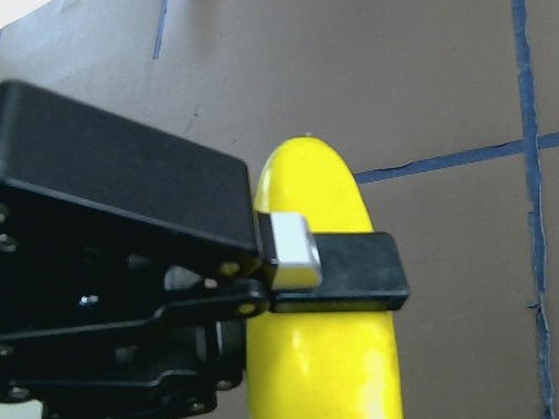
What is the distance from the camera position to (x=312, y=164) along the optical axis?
0.192 m

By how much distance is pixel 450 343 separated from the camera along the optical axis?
0.396 m

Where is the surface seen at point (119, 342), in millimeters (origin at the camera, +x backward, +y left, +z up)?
(-153, 41, -34)

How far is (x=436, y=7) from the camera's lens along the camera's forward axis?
498 mm

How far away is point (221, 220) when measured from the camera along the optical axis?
5.22 inches

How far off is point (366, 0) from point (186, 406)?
0.452 metres

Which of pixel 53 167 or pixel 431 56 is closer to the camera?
pixel 53 167

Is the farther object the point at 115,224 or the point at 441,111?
the point at 441,111

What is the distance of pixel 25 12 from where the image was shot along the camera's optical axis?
3.142 feet

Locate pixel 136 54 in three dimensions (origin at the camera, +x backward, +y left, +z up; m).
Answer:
(-0.731, 0.174, 0.188)

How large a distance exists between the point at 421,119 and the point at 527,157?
89 millimetres

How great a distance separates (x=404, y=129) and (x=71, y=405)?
14.21 inches

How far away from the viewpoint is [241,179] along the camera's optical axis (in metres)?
0.144

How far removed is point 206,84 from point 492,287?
373 mm

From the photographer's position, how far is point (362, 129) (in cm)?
49.7

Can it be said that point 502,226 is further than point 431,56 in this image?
No

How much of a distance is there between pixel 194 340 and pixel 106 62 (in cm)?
65.9

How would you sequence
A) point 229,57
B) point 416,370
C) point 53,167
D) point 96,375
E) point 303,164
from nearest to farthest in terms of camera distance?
point 53,167, point 96,375, point 303,164, point 416,370, point 229,57

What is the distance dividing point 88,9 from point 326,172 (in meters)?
0.757

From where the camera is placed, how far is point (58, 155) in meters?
0.116

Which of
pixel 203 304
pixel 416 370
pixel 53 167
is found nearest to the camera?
pixel 53 167

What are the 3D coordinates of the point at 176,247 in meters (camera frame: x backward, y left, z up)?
(-0.128, 0.022, -0.008)

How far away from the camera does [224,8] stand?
2.168 ft
